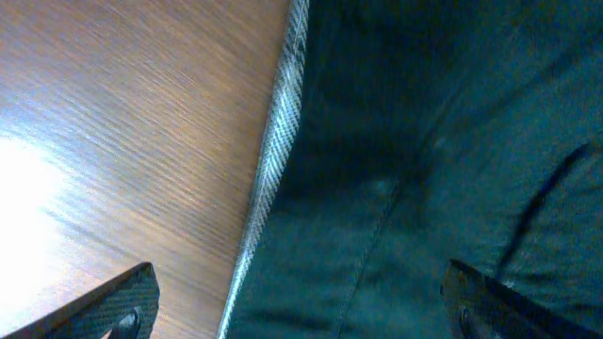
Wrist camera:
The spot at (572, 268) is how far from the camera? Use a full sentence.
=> From the viewpoint of this photo, the spot at (572, 268) is 0.148 m away.
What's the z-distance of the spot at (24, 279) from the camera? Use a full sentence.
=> Seen from the camera, the spot at (24, 279) lies at a depth of 0.121 m.
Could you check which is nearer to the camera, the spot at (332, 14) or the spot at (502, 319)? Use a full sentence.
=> Between the spot at (502, 319) and the spot at (332, 14), the nearer to the camera turns out to be the spot at (502, 319).
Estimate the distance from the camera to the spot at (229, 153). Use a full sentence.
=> From where the picture was taken, the spot at (229, 153) is about 0.118 m away.
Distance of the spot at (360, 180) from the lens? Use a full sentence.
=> Seen from the camera, the spot at (360, 180) lies at a depth of 0.127 m.
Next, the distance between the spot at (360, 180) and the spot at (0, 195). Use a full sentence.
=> The real-world distance between the spot at (360, 180) and the spot at (0, 195) is approximately 0.137 m.
